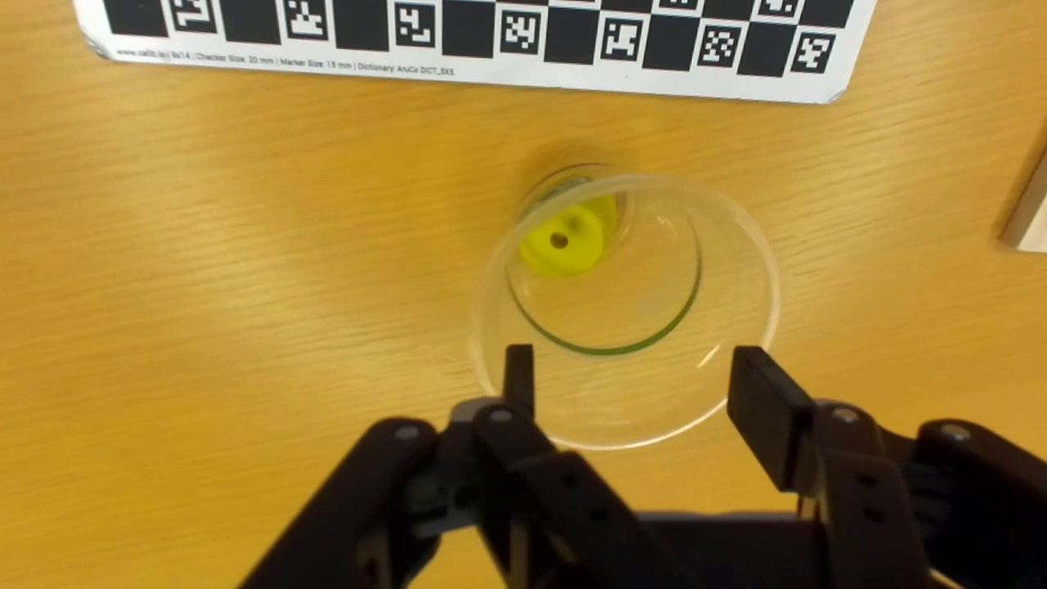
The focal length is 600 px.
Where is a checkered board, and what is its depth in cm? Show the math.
Pixel: (757, 50)
Edge pixels: (96, 51), (858, 51)
Size in pixels = 858 - 96 = 762 px
Actual size ~ 29.6 cm
Depth = focal length * actual size / size in pixels = 600 * 29.6 / 762 = 23.3 cm
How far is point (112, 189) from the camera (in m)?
0.254
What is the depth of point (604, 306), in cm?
30.3
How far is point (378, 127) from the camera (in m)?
0.251
